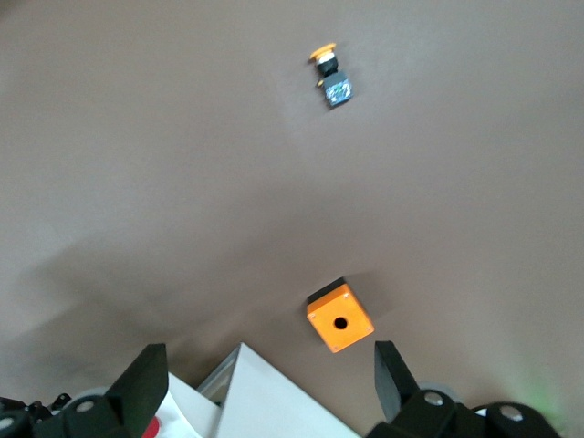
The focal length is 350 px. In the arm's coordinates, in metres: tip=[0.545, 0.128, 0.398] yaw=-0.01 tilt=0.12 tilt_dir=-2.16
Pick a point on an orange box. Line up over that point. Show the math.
Orange box: at (335, 314)
Going straight down, the gripper lands at: (301, 203)
Offset right in the picture ≈ 0.052 m
Offset up in the picture ≈ -0.155 m
Picture right, in the arm's axes = (cos(yaw), sin(yaw)) = (cos(-0.01), sin(-0.01)) = (1.000, -0.010)
Picture up, in the arm's axes = (-sin(yaw), cos(yaw)) = (0.010, 1.000)
Move = offset right × picture right + offset up × picture up = 0.052 × (1.000, -0.010) + (-0.155) × (0.010, 1.000) = (0.050, -0.156) m
New position = tip + move = (0.545, 0.128) + (0.050, -0.156) = (0.595, -0.028) m
Length of the move = √(0.050² + (-0.156)²) = 0.164 m
Lined up before the move (within 0.02 m)? 0.164 ≥ 0.02, so no
